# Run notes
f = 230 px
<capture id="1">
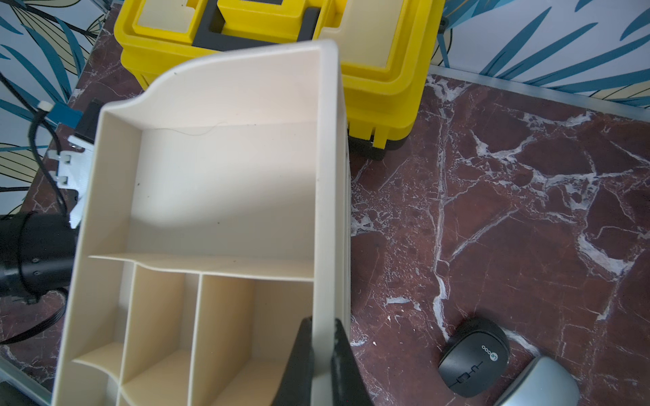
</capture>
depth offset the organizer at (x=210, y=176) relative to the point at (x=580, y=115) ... -18 centimeters
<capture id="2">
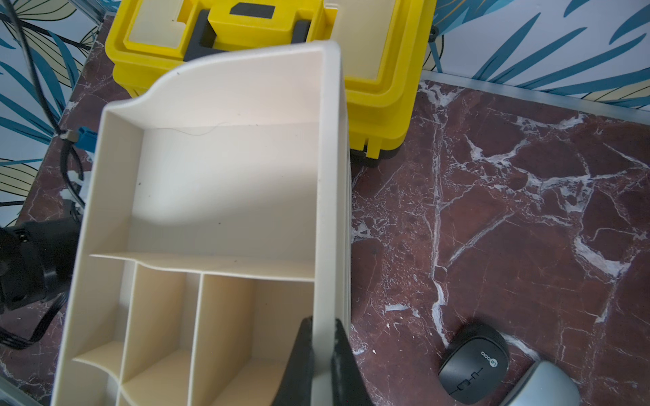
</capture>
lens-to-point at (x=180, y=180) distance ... 16 centimeters
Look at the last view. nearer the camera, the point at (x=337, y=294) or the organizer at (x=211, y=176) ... the point at (x=337, y=294)
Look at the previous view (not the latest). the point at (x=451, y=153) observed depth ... 36 centimeters
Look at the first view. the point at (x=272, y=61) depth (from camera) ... 11 centimeters
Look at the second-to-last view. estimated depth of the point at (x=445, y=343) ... 32 centimeters
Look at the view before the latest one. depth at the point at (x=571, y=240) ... 32 centimeters
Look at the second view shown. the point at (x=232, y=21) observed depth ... 24 centimeters
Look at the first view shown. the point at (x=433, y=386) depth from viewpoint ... 32 centimeters
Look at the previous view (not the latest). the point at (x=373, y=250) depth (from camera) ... 36 centimeters
